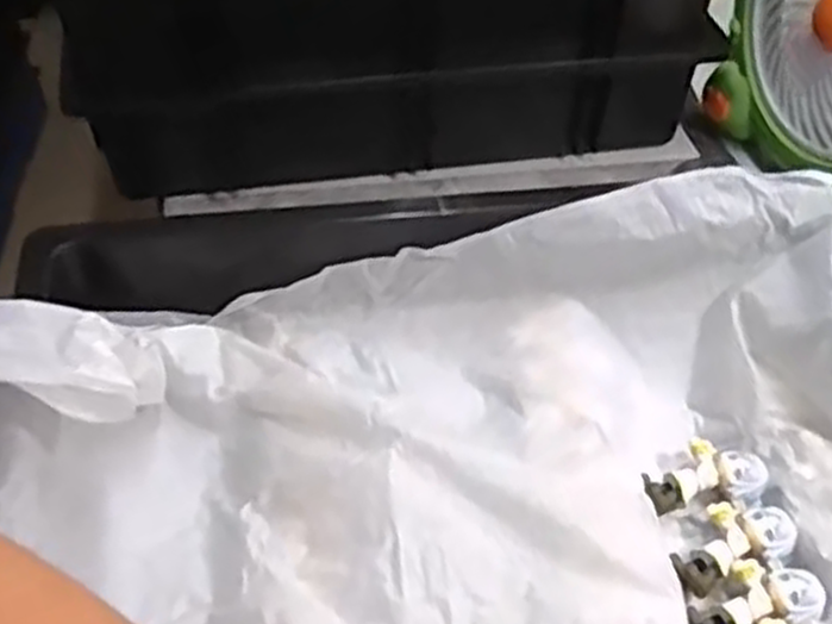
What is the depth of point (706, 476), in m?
0.483
